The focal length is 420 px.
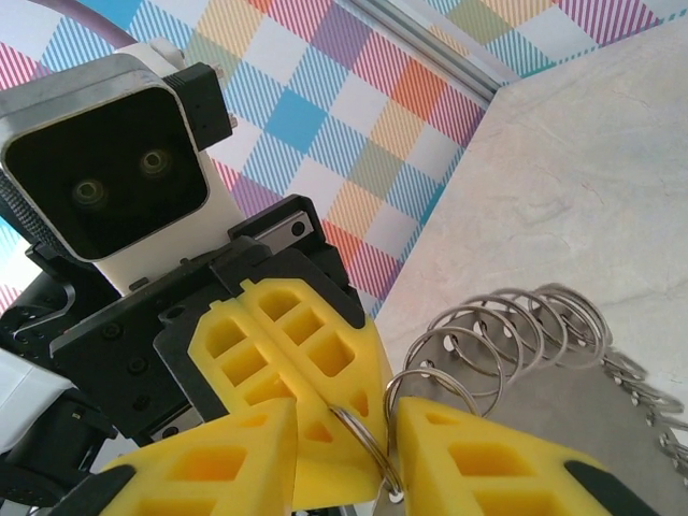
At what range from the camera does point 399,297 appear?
742 millimetres

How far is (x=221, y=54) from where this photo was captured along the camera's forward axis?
0.72 meters

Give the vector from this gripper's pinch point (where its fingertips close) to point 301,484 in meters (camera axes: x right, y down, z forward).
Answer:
(-0.010, 0.017, 0.005)

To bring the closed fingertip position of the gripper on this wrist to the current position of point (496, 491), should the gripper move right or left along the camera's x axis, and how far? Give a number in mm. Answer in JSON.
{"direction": "right", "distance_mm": 20}

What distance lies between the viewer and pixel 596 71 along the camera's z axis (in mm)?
545

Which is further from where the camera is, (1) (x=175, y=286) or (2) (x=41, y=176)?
(1) (x=175, y=286)

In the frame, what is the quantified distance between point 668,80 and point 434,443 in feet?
1.75

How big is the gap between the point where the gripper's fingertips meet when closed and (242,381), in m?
0.03

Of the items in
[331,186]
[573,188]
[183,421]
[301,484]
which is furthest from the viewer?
[331,186]

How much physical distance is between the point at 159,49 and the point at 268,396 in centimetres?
10.1

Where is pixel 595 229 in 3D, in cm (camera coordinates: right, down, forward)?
(26.0, -3.0, 42.6)

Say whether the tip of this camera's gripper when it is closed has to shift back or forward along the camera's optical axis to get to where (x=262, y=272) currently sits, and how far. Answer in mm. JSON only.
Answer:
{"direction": "forward", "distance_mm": 40}

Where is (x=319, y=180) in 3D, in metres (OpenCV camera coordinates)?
(-0.036, -0.148, 0.788)

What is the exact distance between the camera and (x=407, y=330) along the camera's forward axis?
26.15 inches

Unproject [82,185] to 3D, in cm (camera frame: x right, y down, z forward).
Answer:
(-6.5, -1.9, 10.6)

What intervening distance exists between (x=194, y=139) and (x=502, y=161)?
61.3cm

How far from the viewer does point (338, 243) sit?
81.6 centimetres

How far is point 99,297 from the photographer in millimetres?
227

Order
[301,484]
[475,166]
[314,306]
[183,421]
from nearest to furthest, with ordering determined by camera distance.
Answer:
[301,484]
[314,306]
[183,421]
[475,166]

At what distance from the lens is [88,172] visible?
0.11 metres

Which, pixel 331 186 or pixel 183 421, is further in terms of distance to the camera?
pixel 331 186

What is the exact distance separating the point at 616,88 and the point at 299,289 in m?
0.55

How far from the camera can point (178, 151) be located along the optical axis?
0.12 meters

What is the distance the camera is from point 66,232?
0.364ft

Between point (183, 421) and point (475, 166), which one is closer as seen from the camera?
point (183, 421)

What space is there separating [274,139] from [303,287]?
26.71 inches

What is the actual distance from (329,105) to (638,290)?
0.59 metres
